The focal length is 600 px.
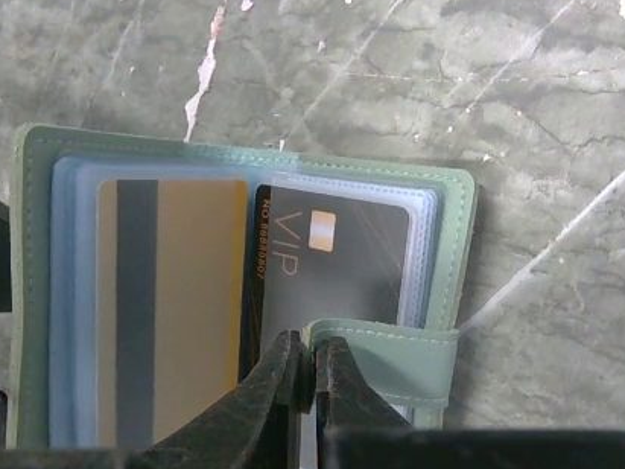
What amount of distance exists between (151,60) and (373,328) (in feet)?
0.414

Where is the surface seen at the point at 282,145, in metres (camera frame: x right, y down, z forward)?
(-0.009, -0.028, 0.191)

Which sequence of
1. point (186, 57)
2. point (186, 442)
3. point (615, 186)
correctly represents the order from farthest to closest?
point (186, 57) > point (615, 186) > point (186, 442)

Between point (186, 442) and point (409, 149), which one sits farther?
point (409, 149)

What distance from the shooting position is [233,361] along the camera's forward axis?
0.609 feet

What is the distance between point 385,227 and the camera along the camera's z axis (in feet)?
0.525

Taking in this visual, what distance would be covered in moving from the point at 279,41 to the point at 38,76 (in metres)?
0.112

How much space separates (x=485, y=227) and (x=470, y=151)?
0.069ft

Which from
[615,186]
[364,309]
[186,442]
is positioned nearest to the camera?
[186,442]

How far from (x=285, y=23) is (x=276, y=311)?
0.088m

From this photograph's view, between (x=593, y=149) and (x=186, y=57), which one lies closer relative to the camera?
(x=593, y=149)

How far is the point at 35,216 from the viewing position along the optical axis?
13.9 cm

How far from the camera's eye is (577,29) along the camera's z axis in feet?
0.481

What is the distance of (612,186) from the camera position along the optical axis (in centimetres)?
14.5

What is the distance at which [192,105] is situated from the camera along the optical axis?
207 millimetres

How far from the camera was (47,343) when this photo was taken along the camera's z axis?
142 mm

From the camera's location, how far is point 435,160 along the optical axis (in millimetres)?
166

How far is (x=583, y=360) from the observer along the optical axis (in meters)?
0.151

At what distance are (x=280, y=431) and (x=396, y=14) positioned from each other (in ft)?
0.407

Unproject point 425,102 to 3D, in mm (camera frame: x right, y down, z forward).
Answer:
(31, -36, 167)

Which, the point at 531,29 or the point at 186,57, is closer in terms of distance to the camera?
the point at 531,29

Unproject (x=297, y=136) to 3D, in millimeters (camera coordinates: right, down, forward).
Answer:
(-5, -30, 188)

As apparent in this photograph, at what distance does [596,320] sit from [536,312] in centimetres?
1.5
